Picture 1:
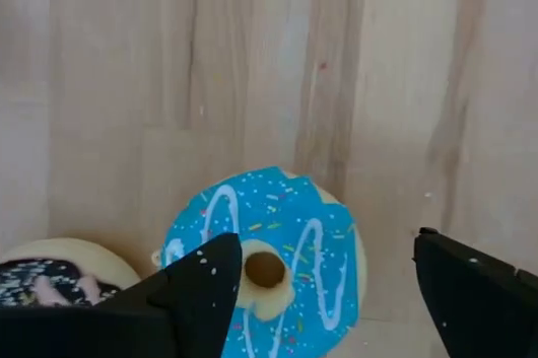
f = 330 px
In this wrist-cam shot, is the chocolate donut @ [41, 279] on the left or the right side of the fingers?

left

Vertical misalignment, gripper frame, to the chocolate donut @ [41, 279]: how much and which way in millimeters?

down 29

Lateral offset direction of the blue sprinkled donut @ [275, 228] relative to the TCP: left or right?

left

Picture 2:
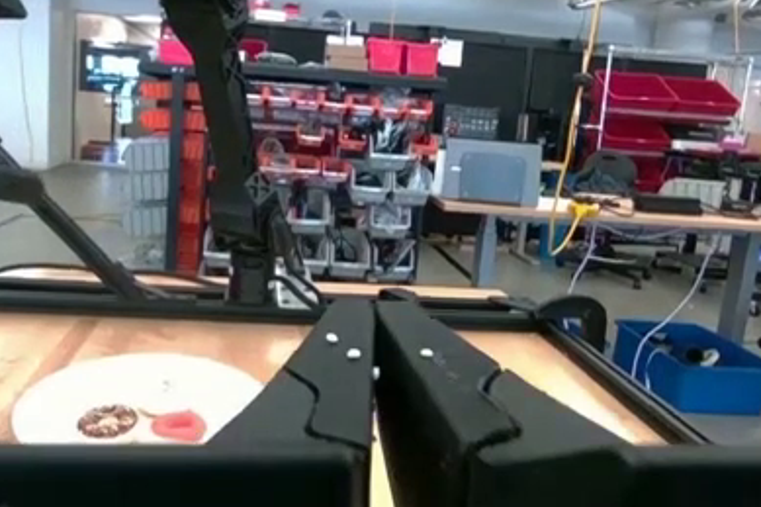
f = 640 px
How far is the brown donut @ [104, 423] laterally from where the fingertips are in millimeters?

left 169

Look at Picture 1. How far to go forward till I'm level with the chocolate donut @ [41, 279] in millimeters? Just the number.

16

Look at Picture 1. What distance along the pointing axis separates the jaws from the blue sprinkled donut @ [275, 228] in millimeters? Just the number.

9

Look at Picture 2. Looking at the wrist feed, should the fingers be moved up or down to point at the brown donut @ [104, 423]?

down

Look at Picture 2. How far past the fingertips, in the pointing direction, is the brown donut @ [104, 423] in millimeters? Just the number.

302

